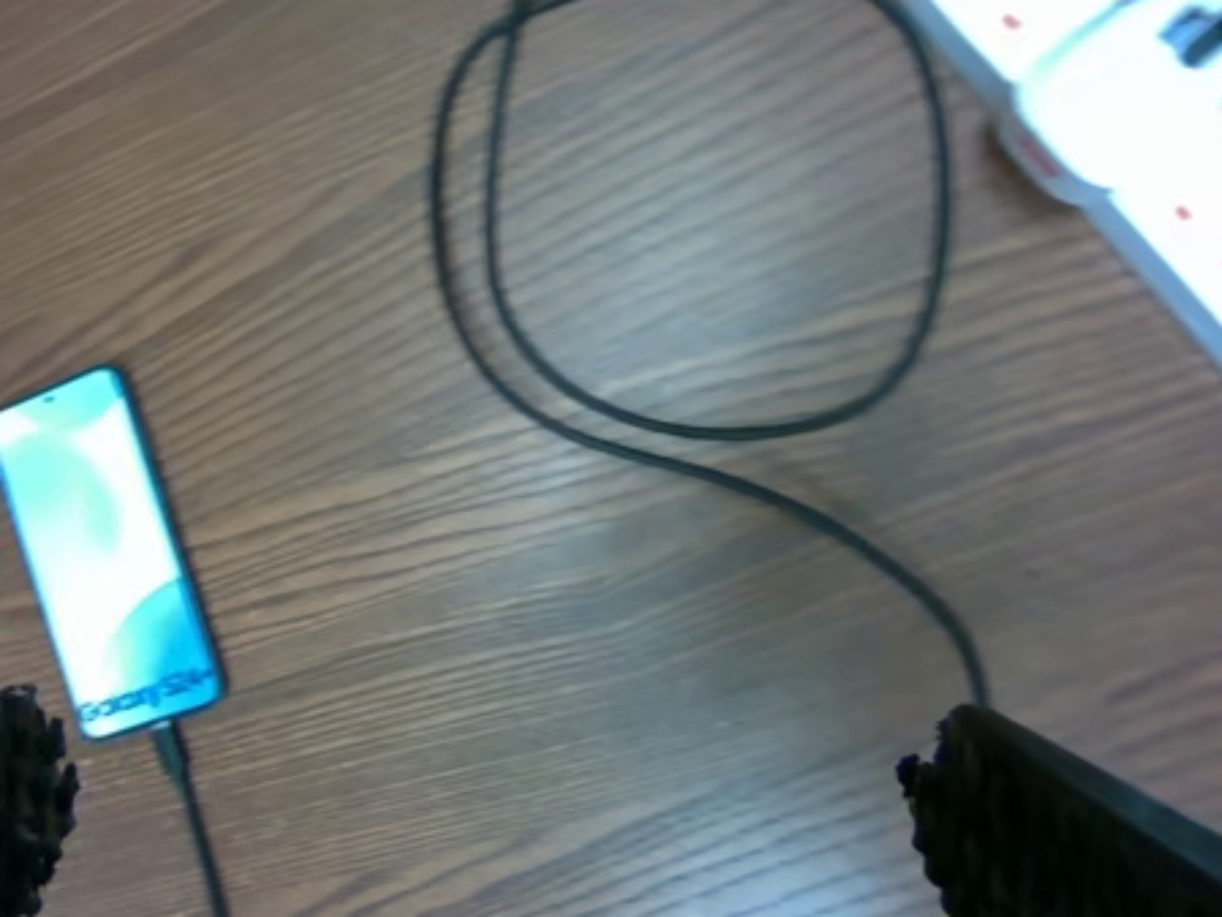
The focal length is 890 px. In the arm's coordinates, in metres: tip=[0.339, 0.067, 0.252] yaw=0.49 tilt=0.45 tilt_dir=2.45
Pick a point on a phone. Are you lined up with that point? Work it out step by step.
Phone: at (126, 621)
Spot straight below the gripper: (630, 503)
Offset right in the picture ≈ -0.220 m
Offset up in the picture ≈ -0.058 m
Picture right, in the arm's axes = (cos(yaw), sin(yaw)) = (cos(0.49), sin(0.49)) = (0.882, 0.471)
Picture up, in the arm's axes = (-sin(yaw), cos(yaw)) = (-0.471, 0.882)
Move = offset right × picture right + offset up × picture up = -0.220 × (0.882, 0.471) + (-0.058) × (-0.471, 0.882) = (-0.167, -0.155) m
New position = tip + move = (0.339, 0.067) + (-0.167, -0.155) = (0.172, -0.088) m
Distance to move = √((-0.167)² + (-0.155)²) = 0.228 m
Lined up (within 0.02 m)? 0.228 ≥ 0.02, so no
